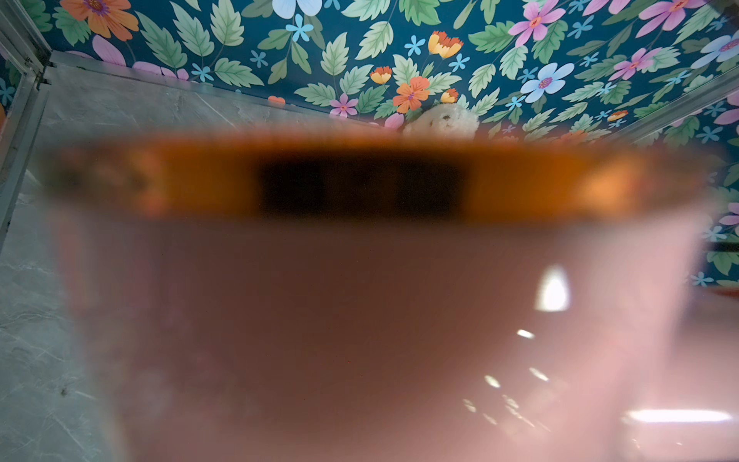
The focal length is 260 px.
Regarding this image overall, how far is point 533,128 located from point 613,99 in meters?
0.160

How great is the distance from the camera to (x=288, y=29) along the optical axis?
392mm

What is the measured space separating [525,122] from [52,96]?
0.886 metres

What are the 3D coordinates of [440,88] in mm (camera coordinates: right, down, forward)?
(166, -268, 515)

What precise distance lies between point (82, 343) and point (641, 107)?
112.5cm

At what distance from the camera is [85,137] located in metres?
0.359

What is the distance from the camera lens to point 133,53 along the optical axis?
39.9 cm

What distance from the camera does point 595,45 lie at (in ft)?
1.524

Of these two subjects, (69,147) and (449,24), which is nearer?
(69,147)

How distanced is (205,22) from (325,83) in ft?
0.637

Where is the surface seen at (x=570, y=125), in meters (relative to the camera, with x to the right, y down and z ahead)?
(0.545, -0.255, 0.655)

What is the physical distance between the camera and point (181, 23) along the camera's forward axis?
37.1cm

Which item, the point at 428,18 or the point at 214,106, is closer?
the point at 428,18

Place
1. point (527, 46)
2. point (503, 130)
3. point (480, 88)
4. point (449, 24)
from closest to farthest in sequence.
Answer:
point (449, 24) < point (527, 46) < point (480, 88) < point (503, 130)

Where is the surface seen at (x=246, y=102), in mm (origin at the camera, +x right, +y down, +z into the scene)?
(-201, -222, 471)

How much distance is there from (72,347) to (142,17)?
1.343 ft

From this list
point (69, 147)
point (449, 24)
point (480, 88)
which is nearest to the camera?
point (69, 147)

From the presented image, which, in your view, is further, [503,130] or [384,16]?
[503,130]

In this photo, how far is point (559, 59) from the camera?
1.585 ft

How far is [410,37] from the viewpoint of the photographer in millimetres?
421

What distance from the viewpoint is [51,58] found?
0.377 m

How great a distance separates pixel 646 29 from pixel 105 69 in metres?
0.896

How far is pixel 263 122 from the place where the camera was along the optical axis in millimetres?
471
